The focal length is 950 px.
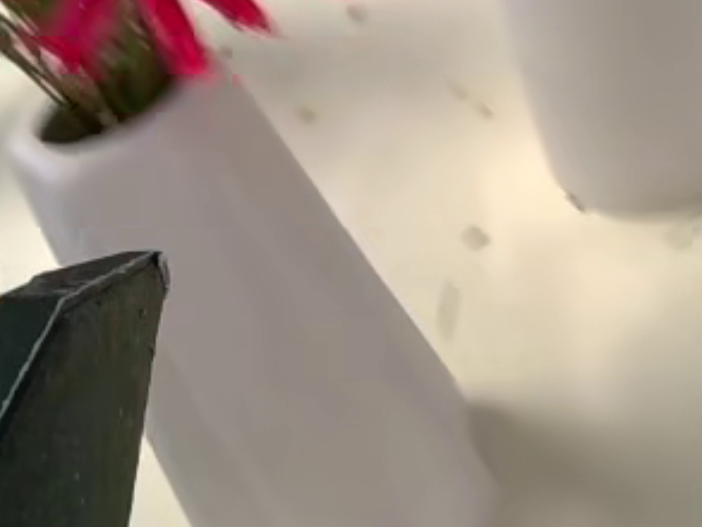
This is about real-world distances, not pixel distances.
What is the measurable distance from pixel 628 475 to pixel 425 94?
0.649ft

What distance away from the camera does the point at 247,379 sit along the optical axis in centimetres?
19.8

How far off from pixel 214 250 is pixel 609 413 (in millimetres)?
133

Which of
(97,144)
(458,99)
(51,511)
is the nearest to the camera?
(51,511)

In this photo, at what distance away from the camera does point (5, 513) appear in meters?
0.06

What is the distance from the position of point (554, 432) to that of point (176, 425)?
0.363 feet

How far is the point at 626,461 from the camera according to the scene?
0.25 meters

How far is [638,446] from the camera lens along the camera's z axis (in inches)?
9.85

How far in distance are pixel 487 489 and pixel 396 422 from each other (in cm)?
4.5

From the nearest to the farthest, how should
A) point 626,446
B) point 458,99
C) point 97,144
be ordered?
point 97,144, point 626,446, point 458,99

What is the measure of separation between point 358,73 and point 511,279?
0.15 metres

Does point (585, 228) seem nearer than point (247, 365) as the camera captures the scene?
No

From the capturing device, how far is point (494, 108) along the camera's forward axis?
37.2 cm

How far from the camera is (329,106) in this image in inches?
16.19

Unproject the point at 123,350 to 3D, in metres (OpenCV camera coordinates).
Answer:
(-0.022, 0.008, 0.092)

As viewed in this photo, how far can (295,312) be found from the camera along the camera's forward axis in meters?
0.20

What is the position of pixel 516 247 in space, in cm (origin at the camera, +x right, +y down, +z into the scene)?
(5.5, -0.6, 31.6)

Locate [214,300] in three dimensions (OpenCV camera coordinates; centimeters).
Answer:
(-2.7, 0.7, 19.0)

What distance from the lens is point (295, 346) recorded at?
201mm

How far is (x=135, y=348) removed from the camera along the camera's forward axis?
0.320 ft

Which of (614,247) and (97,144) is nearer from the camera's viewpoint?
(97,144)

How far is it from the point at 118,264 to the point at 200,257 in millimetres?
85

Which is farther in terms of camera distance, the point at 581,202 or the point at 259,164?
the point at 581,202
